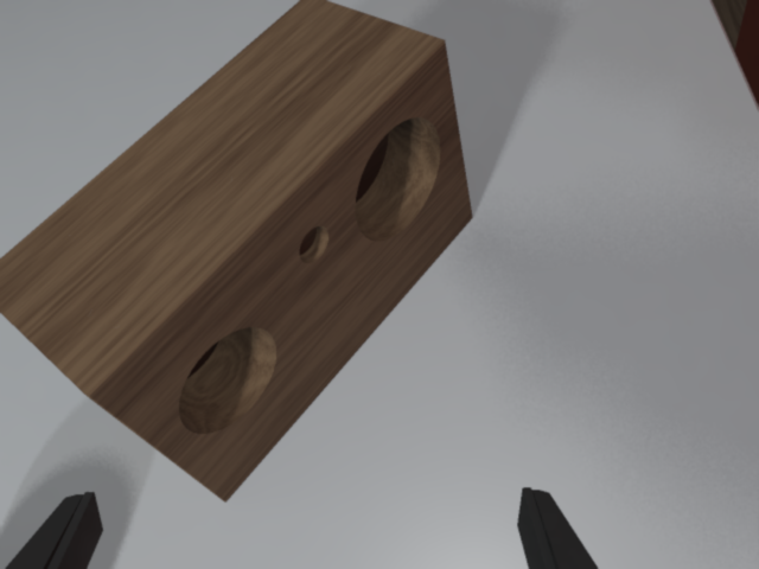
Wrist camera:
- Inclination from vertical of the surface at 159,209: 90°
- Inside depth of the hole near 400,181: 2.7 cm
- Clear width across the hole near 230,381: 4.1 cm
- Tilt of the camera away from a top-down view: 36°
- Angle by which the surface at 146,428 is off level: 90°
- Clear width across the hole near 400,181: 4.8 cm
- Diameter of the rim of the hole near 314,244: 1.4 cm
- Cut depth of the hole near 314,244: 0.6 cm
